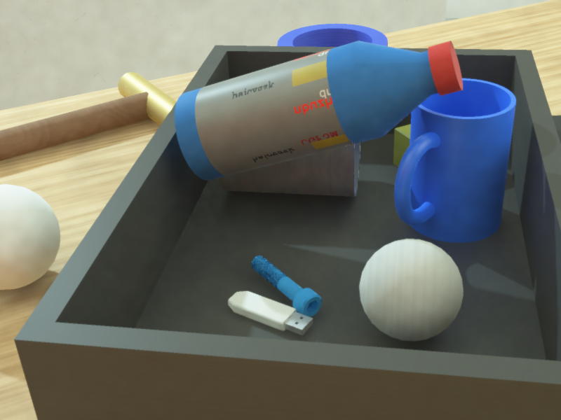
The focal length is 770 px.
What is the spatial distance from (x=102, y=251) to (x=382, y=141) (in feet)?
1.038

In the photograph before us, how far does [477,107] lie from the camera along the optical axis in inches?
20.79

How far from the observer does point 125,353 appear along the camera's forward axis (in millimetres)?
334

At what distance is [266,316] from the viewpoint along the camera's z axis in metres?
0.449

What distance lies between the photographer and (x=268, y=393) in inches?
13.11

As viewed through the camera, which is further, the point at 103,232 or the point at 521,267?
the point at 521,267

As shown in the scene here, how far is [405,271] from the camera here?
0.406 meters

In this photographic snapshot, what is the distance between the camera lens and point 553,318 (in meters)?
0.403

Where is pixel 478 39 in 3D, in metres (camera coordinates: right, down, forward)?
(0.221, -0.190, 0.861)

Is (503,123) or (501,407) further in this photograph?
(503,123)

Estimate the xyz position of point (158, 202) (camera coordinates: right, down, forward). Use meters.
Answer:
(-0.077, -0.005, 0.487)

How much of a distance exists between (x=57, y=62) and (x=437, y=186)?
27.37 inches

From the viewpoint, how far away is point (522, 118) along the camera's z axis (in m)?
0.551

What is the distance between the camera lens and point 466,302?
463 mm

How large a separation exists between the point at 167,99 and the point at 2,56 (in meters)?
0.424

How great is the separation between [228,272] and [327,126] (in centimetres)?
11.6

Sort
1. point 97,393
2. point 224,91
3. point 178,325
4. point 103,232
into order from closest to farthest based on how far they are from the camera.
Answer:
point 97,393 → point 103,232 → point 178,325 → point 224,91
